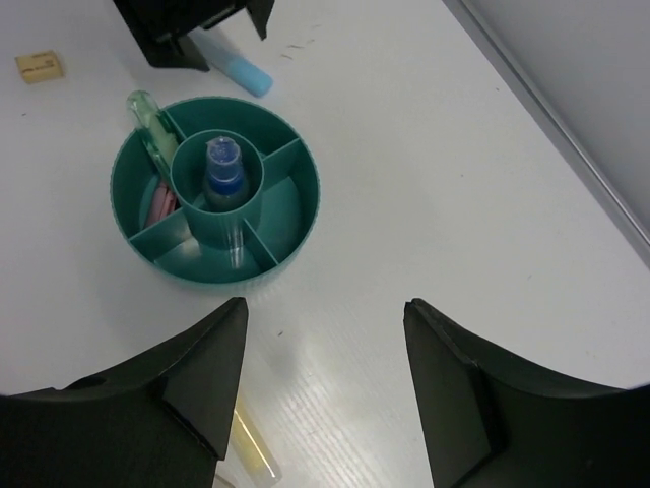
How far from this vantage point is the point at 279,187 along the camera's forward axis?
0.368 meters

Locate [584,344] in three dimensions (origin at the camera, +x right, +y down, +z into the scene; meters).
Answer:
(0.272, 0.103, 0.427)

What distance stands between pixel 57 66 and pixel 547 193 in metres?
0.531

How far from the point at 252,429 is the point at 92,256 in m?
0.203

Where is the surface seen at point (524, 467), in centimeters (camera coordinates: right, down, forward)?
(3.0, 3.5, 6.3)

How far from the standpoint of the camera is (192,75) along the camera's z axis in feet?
1.342

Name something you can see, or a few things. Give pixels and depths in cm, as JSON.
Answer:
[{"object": "blue-capped bottle", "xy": [222, 173], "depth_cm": 23.6}]

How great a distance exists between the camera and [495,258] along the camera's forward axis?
1.411 ft

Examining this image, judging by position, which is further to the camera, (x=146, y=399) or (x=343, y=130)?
(x=343, y=130)

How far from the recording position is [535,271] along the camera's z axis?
43.6 cm

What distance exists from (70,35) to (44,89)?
2.61 inches

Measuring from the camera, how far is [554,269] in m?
0.442

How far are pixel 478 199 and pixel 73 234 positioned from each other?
40.5cm

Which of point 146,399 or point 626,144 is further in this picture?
point 626,144

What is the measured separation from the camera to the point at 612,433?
0.046 m

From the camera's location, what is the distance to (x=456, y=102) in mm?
472

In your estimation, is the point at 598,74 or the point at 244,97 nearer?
the point at 244,97

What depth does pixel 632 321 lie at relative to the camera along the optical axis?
447 millimetres
